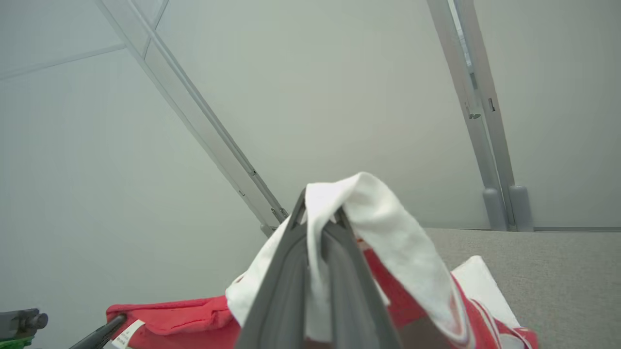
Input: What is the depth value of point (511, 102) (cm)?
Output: 47.8 cm.
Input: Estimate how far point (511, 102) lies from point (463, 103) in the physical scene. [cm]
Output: 8.8 cm.
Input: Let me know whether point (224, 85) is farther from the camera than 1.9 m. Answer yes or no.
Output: No.
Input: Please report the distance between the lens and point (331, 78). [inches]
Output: 26.2 in.
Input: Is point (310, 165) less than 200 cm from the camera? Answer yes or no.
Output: Yes.
